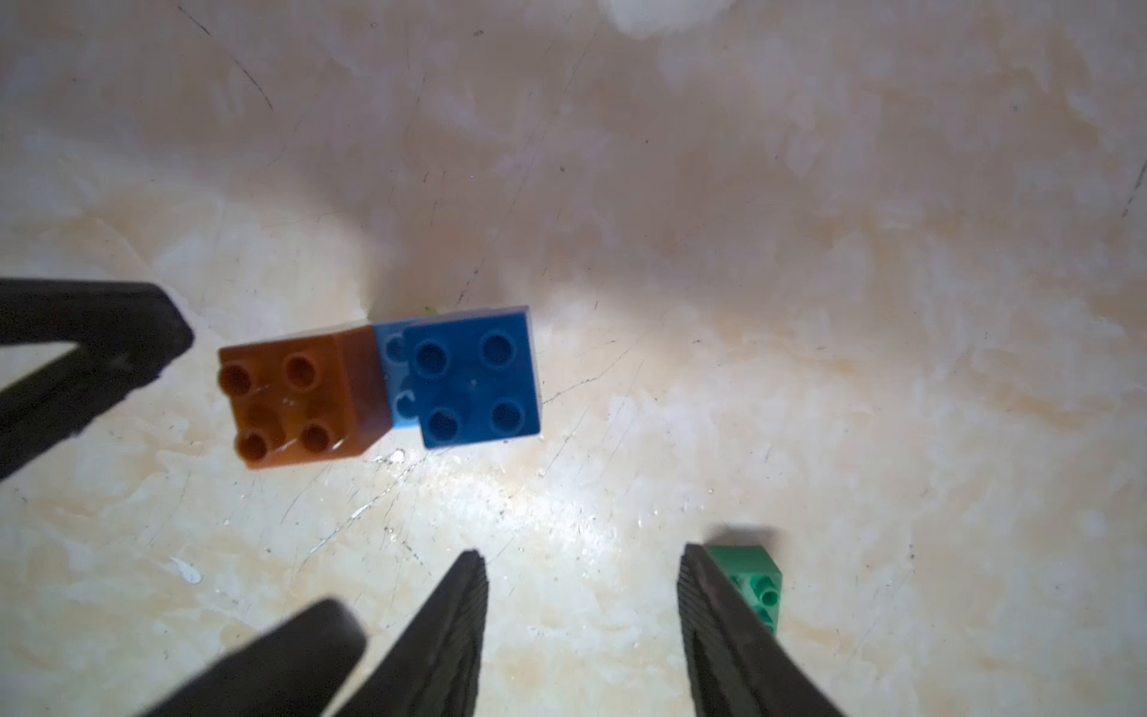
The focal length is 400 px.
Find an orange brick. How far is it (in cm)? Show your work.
Pixel: (304, 389)
Opposite edges: (295, 338), (314, 460)
Size in the image = sqrt((314 - 295)^2 + (460 - 338)^2) = 123 px
Real size ≈ 3.0 cm
Distance = focal length * real size / size in the image = 400 * 3.0 / 123 = 9.8 cm
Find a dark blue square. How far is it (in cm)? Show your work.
Pixel: (472, 349)
Opposite edges: (464, 312), (482, 441)
Size in the image = sqrt((482 - 464)^2 + (441 - 312)^2) = 130 px
Real size ≈ 3.1 cm
Distance = focal length * real size / size in the image = 400 * 3.1 / 130 = 9.5 cm
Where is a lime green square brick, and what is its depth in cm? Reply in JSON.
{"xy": [747, 563], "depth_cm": 18.9}
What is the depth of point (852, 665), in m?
0.214
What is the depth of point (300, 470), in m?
0.188
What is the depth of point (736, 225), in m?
0.176
